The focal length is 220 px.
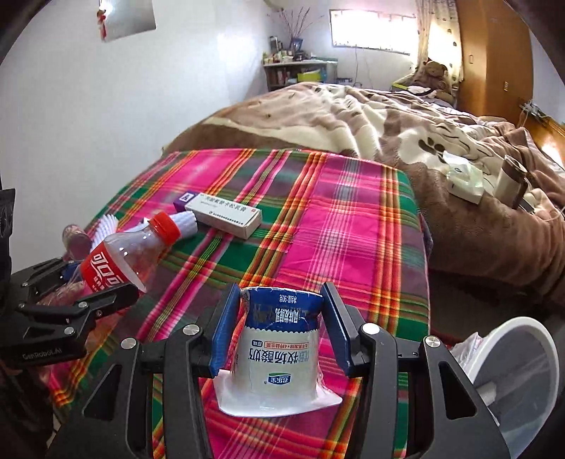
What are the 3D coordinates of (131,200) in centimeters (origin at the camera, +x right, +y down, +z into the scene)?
(-28.7, -6.8, 35.8)

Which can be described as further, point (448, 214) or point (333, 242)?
point (448, 214)

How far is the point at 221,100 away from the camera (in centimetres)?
153.3

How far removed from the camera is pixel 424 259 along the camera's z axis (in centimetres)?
20.7

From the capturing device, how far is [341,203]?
0.280 metres

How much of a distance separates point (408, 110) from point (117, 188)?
1.629 meters

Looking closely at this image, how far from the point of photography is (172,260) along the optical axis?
0.243 m

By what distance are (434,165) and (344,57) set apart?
7.297 feet

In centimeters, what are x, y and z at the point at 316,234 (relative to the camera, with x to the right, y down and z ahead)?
(4.4, -0.1, 24.4)

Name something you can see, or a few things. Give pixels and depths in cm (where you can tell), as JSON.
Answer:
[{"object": "upturned yogurt cup", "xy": [278, 346], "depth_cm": 8.9}, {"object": "white bin", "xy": [522, 381]}]

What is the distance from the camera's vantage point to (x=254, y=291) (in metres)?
0.100

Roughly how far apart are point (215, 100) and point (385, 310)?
185.0cm

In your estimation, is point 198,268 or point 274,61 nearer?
point 198,268

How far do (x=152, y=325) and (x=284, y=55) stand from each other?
8.512 ft

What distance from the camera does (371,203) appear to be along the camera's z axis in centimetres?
27.2

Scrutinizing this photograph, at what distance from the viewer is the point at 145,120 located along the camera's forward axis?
1035 mm

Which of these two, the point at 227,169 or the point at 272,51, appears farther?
the point at 272,51

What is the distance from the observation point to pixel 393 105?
2.640ft
